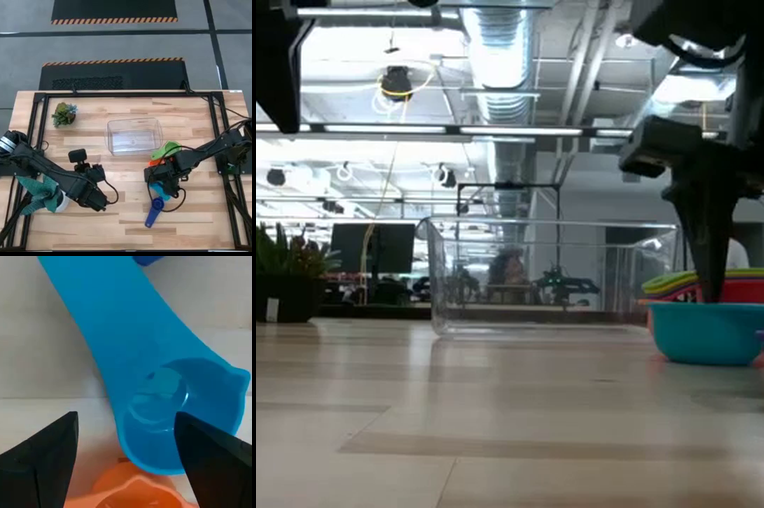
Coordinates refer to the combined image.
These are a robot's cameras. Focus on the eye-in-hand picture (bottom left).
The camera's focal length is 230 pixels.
claw tip to the light blue cup at [160, 407] distance ... 0.042 m
